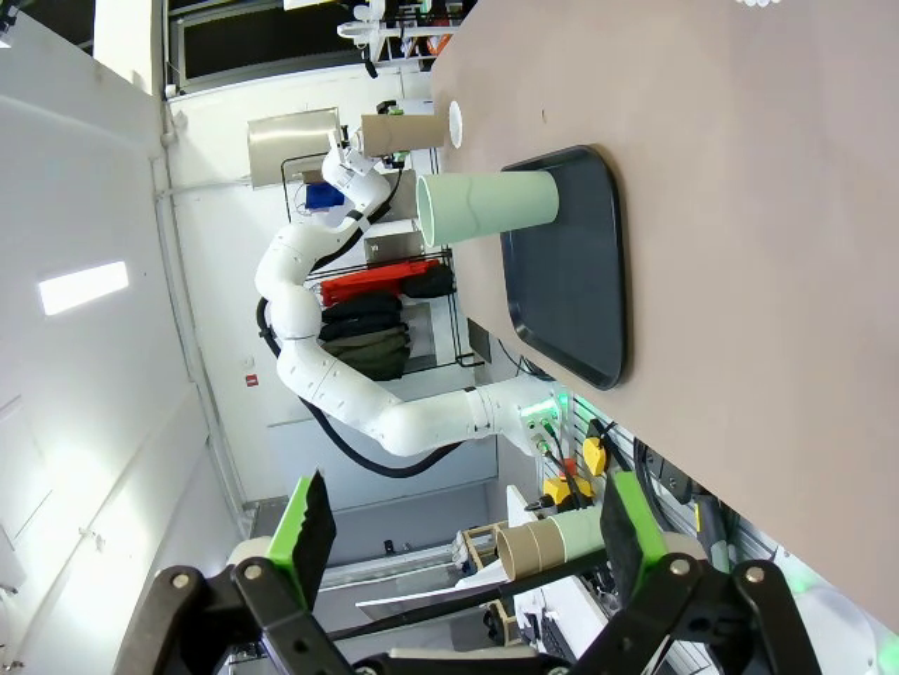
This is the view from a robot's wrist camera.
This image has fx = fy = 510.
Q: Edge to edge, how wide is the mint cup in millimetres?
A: 71
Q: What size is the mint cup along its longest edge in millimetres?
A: 171
